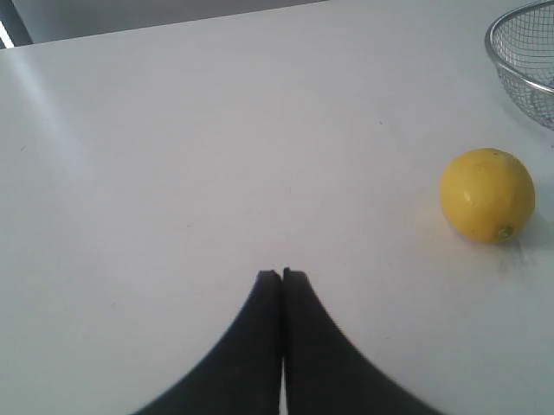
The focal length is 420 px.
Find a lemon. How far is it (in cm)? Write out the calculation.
Location: (487, 189)
Opposite edges: (487, 149), (487, 242)
Size in the image = 242 - 149 = 93 px
Physical size ≈ 5.9 cm
Distance = focal length * physical size / size in the image = 420 * 5.9 / 93 = 26.6 cm
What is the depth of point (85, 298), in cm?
27.6
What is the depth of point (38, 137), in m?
0.43
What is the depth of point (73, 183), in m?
0.37
